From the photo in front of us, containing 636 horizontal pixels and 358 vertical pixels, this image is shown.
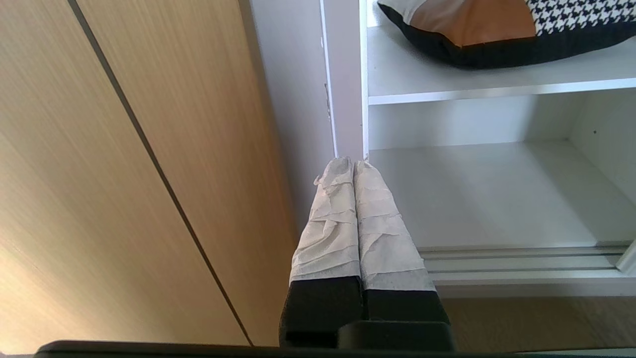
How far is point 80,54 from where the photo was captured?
0.939 feet

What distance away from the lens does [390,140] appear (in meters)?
1.146

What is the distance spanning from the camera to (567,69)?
1.986 feet

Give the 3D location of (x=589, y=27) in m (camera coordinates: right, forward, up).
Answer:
(0.494, 0.582, 0.287)

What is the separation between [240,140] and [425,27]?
470 millimetres

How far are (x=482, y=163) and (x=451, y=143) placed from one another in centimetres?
13.0

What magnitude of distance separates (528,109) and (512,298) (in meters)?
0.627

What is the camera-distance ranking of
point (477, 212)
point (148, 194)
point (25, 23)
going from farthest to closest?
point (477, 212) > point (148, 194) > point (25, 23)

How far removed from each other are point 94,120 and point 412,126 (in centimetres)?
96.8

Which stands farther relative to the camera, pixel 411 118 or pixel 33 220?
pixel 411 118

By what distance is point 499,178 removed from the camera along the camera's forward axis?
39.86 inches

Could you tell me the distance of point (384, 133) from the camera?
1.126 meters

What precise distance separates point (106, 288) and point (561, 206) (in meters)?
1.100

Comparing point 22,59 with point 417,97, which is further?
point 417,97

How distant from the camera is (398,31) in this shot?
825mm

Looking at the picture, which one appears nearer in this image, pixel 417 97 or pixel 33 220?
pixel 33 220

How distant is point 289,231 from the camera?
45.4 centimetres

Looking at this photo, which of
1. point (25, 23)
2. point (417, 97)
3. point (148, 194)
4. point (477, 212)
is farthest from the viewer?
point (477, 212)

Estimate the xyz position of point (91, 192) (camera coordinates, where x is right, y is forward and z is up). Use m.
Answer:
(-0.269, 0.378, -0.009)

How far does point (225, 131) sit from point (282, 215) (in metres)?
0.137

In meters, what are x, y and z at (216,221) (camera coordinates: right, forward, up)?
(-0.133, 0.421, -0.047)

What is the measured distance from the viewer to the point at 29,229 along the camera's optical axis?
410mm

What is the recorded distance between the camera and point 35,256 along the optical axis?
44.2cm
